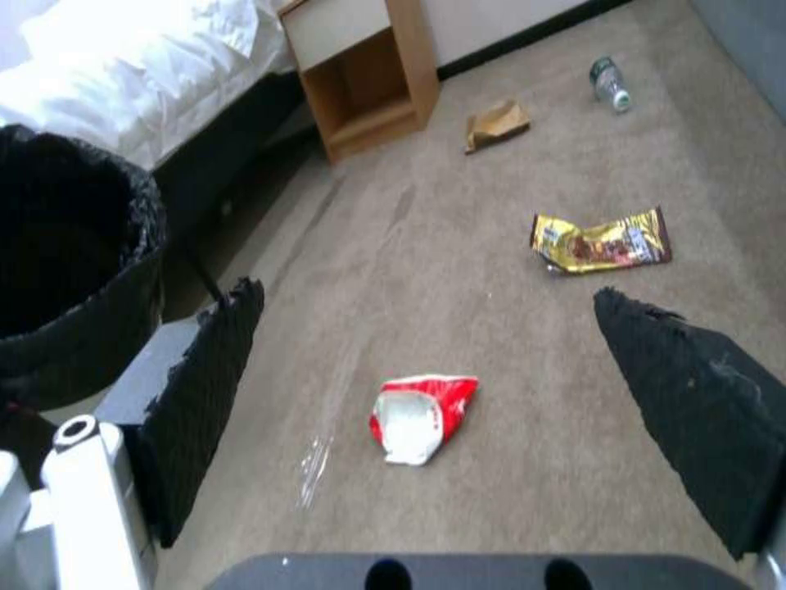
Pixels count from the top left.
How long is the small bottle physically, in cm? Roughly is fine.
around 14 centimeters

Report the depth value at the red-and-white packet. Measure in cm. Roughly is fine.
Around 55 centimeters.

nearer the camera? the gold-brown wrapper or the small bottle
Looks like the gold-brown wrapper.

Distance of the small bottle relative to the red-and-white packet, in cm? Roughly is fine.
Looks like 79 centimeters.

